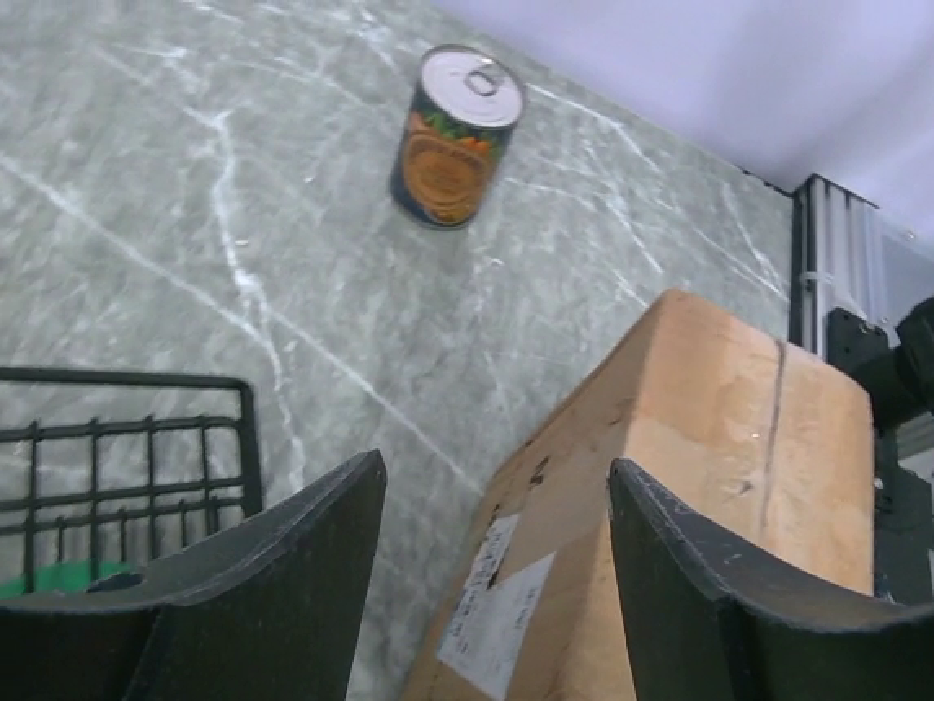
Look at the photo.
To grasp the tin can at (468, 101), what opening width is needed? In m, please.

0.068 meters

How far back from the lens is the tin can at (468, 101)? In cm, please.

41.2 centimeters

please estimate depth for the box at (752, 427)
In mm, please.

229 millimeters

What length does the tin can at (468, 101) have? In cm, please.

12.5 centimeters

